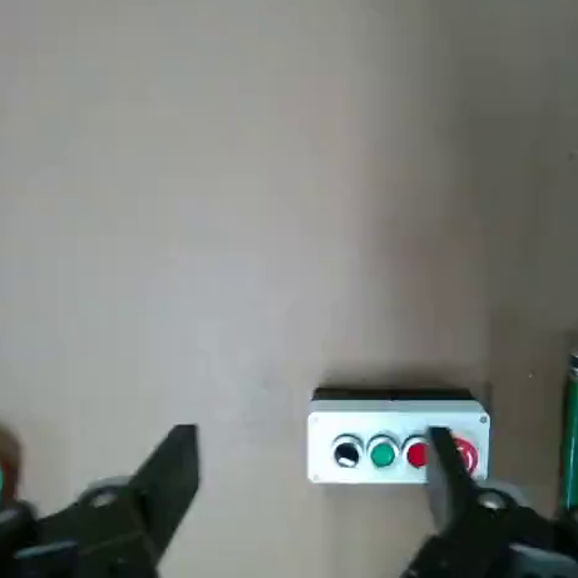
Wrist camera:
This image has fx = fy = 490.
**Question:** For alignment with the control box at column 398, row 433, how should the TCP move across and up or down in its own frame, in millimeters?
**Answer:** 57 millimeters right and 126 millimeters down

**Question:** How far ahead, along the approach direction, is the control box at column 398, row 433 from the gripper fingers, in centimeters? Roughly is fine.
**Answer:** Approx. 29 centimeters

